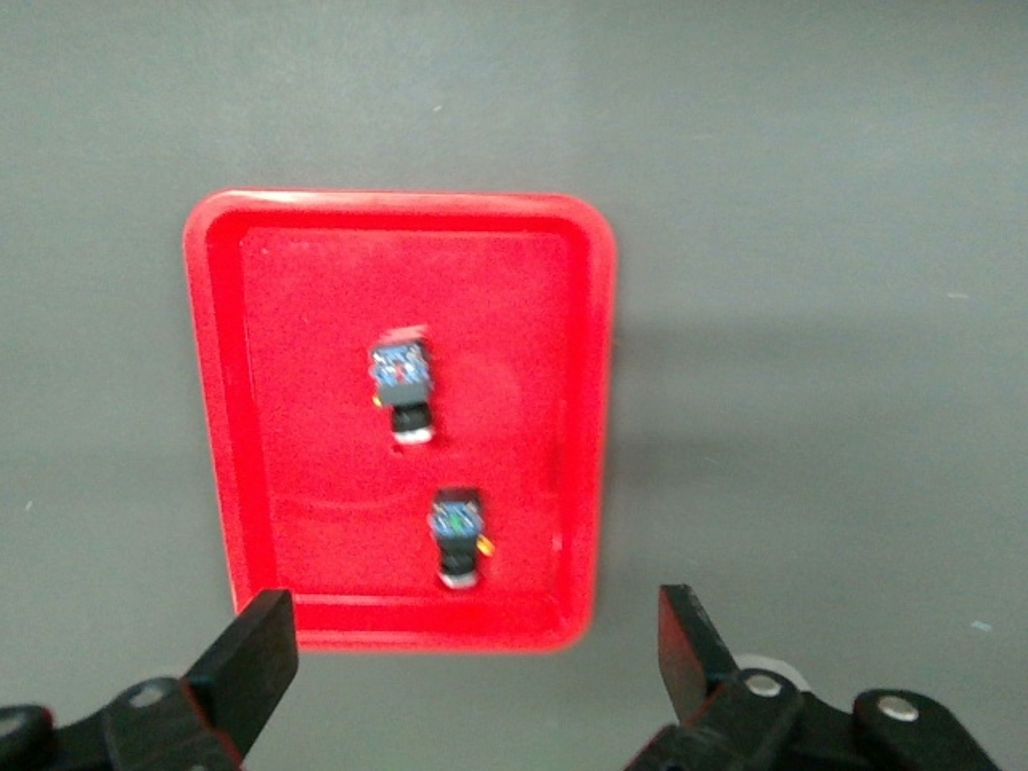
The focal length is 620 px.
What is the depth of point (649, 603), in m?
0.485
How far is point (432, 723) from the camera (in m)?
0.516
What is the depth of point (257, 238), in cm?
39.3
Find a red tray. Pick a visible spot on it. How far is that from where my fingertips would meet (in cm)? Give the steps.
Where the fingertips would meet: at (479, 627), depth ≈ 16.4 cm
Red tray: at (301, 273), depth ≈ 40.2 cm
Forward = object depth - fingertip depth = 40.2 - 16.4 = 23.8 cm
Right of the fingertips ≈ -13.1 cm
Down from the fingertips ≈ -13.9 cm
Straight-line distance = √(forward² + right² + down²) = √(23.8² + (-13.1)² + (-13.9)²) = 30.5 cm
